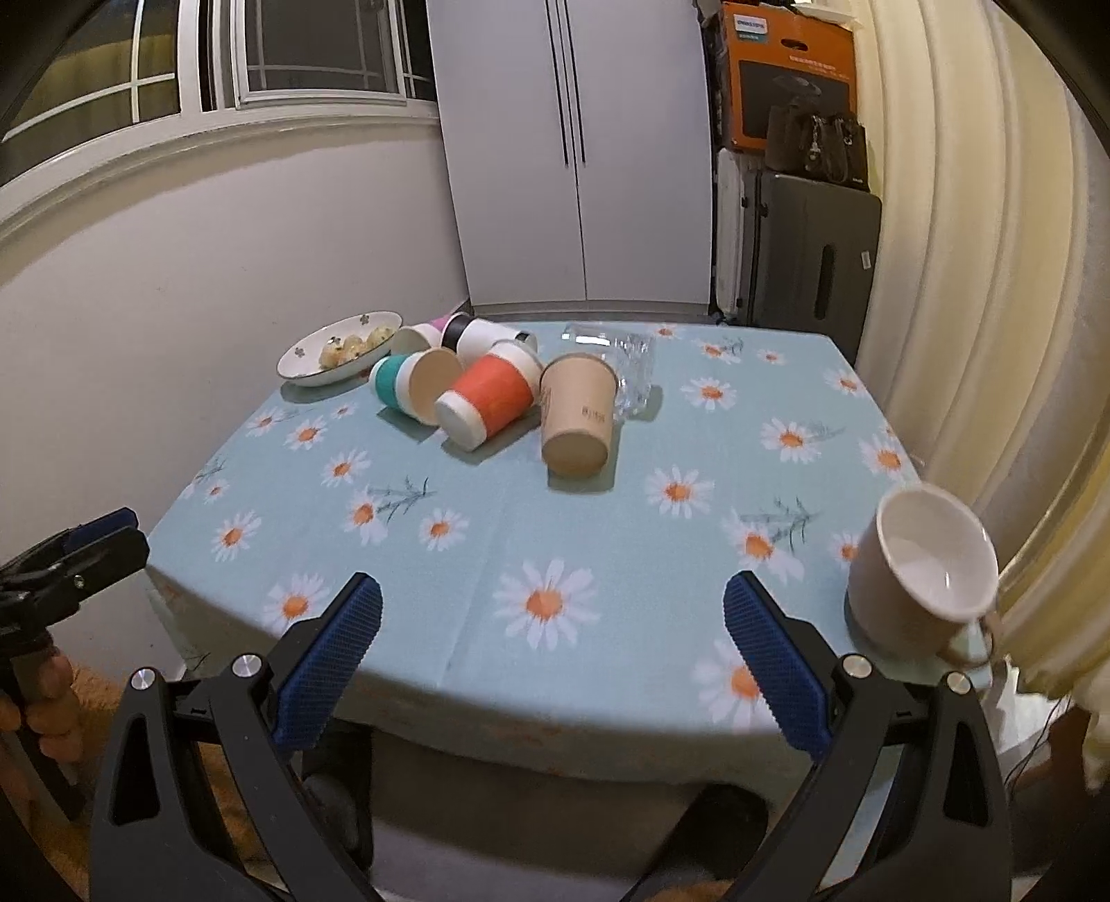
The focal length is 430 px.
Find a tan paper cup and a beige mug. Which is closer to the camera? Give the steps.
Tan paper cup: pixel (580, 383), depth ≈ 33.7 cm
Beige mug: pixel (900, 590), depth ≈ 15.5 cm
Compare the depths: 15.5 < 33.7
Answer: beige mug
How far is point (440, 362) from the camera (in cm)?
39.9
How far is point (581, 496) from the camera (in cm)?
32.6
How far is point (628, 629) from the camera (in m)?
0.237
